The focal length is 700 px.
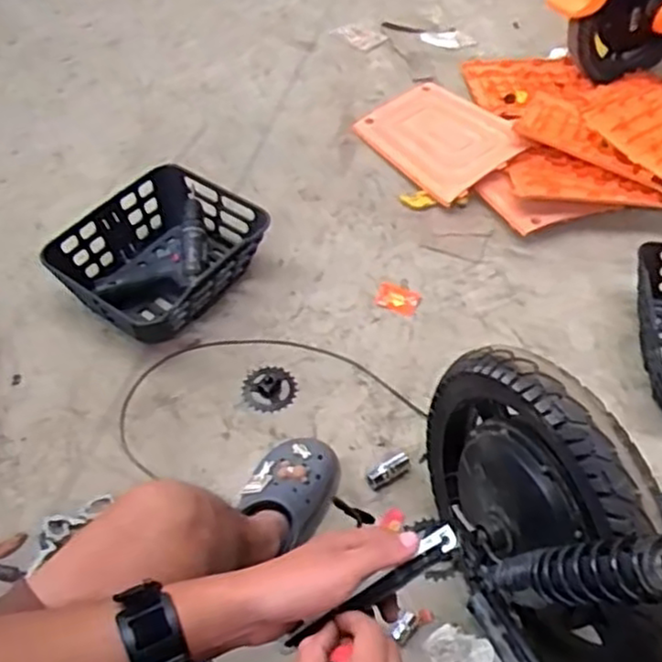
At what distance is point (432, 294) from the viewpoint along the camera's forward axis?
4.178 feet

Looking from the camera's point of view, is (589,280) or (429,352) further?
(589,280)

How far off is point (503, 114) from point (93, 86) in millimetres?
955

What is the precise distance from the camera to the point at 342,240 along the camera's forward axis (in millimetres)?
1360

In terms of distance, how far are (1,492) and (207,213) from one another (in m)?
0.587

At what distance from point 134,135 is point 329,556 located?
4.144ft

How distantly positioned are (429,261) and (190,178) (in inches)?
18.66

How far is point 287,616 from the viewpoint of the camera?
46.5 cm

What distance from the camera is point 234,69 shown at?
1660mm

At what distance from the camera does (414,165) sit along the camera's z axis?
1468 mm

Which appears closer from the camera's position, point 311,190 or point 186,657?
point 186,657

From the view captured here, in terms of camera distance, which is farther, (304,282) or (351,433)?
(304,282)

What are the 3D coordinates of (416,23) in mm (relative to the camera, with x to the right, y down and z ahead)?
(223, -803, 1837)

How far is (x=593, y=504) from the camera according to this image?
63.2 centimetres

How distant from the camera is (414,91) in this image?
160.1 cm

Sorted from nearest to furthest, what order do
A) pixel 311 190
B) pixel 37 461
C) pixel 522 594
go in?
1. pixel 522 594
2. pixel 37 461
3. pixel 311 190

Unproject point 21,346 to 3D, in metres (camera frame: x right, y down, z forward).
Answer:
(-0.522, 0.025, 1.185)

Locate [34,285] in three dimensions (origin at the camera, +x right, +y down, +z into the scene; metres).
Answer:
(-0.554, -0.085, 1.312)

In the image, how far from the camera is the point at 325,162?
1.511m

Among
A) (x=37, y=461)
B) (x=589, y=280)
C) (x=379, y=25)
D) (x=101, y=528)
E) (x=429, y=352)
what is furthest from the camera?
(x=379, y=25)

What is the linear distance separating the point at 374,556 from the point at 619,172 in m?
1.160

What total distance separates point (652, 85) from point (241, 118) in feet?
3.015

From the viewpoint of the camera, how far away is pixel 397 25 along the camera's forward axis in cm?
178.4
